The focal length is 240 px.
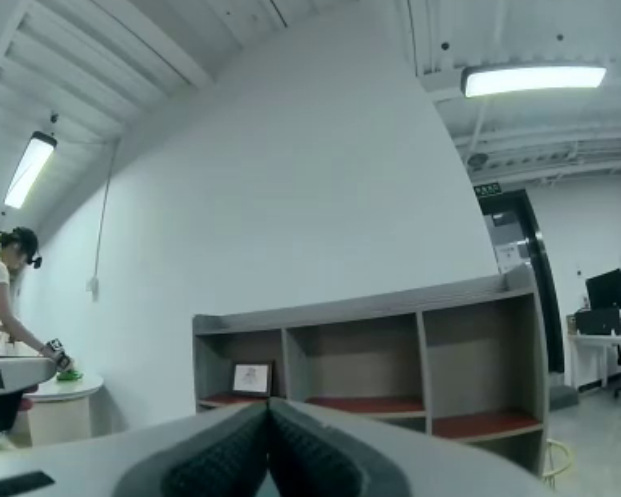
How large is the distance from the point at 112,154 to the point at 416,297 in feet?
7.062

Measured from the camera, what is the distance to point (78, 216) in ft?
4.845

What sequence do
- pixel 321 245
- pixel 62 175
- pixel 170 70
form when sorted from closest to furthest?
pixel 321 245 → pixel 170 70 → pixel 62 175

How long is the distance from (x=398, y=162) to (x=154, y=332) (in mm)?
1130

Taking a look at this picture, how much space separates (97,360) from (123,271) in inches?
22.46

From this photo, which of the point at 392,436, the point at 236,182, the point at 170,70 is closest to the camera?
the point at 392,436

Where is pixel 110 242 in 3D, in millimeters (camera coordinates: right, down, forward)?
(-1178, -73, 1169)

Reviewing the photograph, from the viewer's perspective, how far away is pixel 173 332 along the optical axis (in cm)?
83.8

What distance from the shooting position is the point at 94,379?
0.807 meters

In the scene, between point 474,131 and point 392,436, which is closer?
point 392,436

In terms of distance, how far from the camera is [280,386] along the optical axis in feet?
2.114

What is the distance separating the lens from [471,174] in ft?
8.825

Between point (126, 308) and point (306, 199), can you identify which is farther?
point (126, 308)

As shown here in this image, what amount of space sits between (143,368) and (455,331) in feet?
3.908

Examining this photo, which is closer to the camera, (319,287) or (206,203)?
(319,287)

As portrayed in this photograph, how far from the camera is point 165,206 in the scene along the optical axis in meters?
1.048

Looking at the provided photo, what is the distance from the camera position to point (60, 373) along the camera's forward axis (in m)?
0.712

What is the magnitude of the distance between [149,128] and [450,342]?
6.238 feet

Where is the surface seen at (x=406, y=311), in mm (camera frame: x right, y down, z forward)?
(203, 126, 492)

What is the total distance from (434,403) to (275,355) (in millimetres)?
453

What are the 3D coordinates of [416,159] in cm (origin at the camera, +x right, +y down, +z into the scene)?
(32.1, -27.0, 72.0)

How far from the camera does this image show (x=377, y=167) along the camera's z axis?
752mm

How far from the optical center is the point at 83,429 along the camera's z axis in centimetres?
56.7
